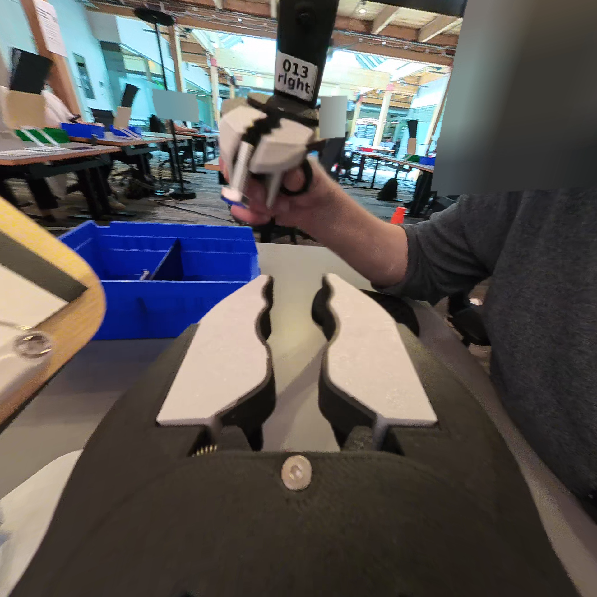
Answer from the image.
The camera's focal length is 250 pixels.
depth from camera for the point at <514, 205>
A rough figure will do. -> approx. 30 centimeters
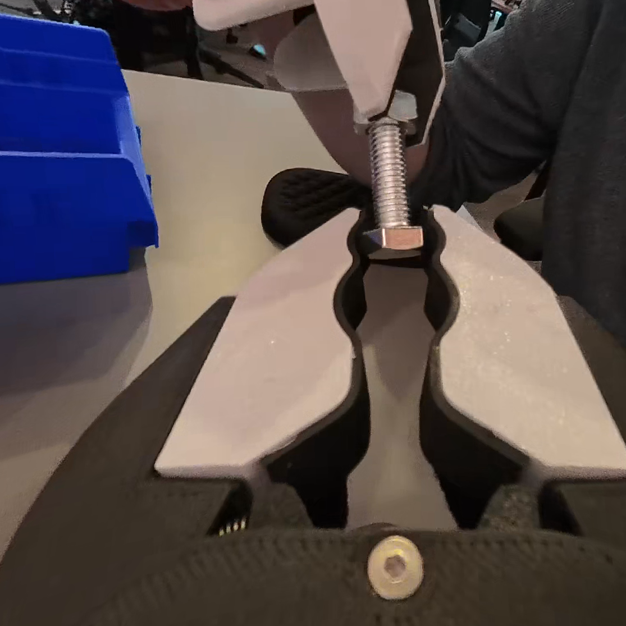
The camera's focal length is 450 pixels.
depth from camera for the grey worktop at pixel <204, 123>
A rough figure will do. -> approx. 53 centimeters
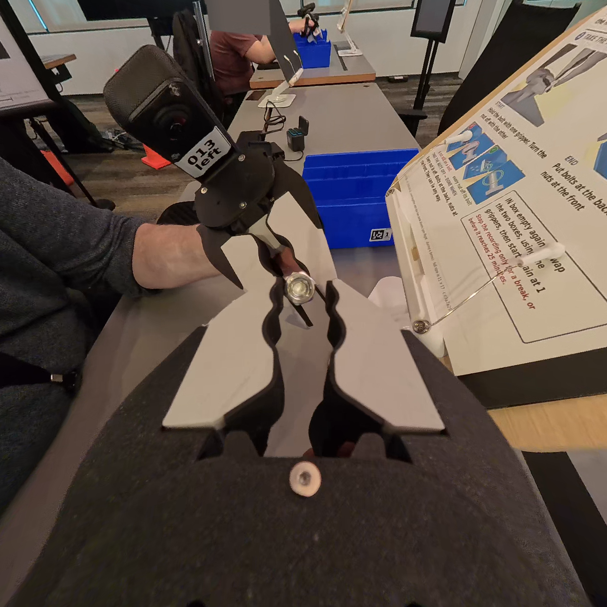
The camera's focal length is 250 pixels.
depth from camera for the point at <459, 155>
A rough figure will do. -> approx. 27 centimeters
